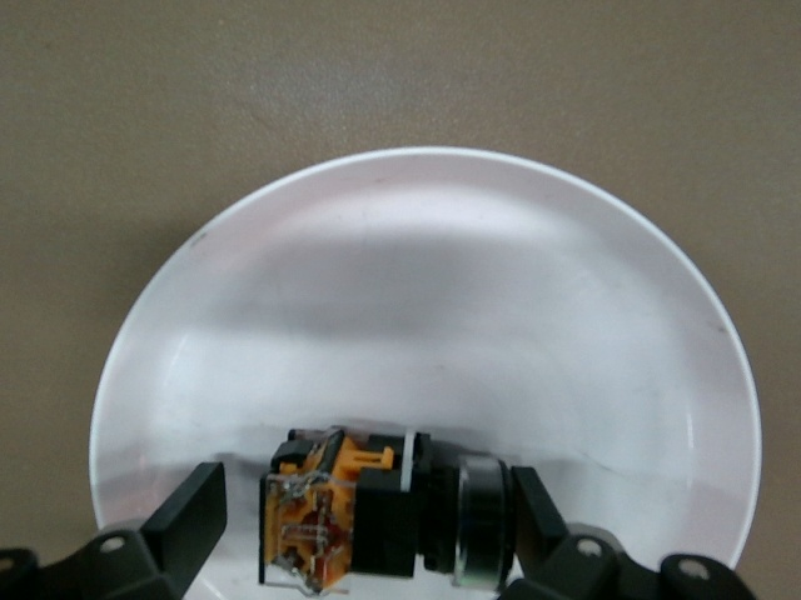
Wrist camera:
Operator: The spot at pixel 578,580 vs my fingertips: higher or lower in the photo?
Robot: lower
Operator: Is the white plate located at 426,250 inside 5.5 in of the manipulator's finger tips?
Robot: yes
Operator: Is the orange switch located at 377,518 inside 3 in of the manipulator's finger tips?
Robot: yes
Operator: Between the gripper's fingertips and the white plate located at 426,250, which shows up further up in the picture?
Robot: the white plate located at 426,250
